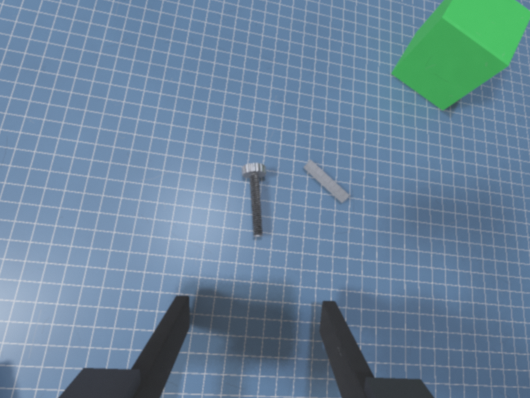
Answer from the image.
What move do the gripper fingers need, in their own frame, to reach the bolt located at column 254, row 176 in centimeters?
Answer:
0.1 cm to the left; 6.8 cm up; 3.3 cm forward.
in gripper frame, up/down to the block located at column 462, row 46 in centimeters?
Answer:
14.3 cm up.
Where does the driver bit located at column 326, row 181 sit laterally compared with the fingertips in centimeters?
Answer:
4.3 cm to the right.
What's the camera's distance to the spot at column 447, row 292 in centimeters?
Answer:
17.1 cm.
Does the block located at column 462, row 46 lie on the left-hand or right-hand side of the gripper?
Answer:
Right.
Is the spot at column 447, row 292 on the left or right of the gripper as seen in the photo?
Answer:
Right.
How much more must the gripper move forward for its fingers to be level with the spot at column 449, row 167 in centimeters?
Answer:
7.1 cm.
